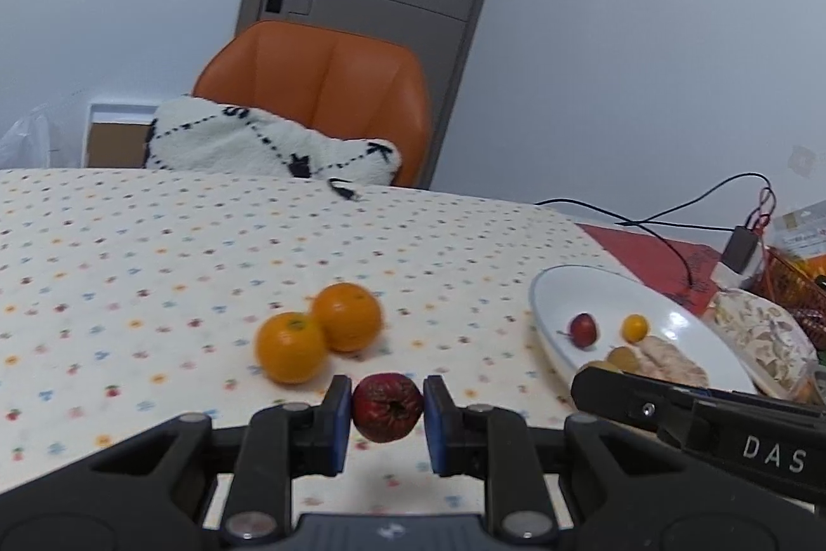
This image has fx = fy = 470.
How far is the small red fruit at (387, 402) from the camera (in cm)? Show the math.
Physical size: about 2.2 cm
Edges: (387, 373), (387, 442)
Size in pixels = 442 - 373 = 69 px
Depth = focal length * physical size / size in pixels = 470 * 2.2 / 69 = 15.0 cm
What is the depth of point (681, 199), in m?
0.93
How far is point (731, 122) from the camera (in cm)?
78.6
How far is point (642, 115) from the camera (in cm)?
101.8
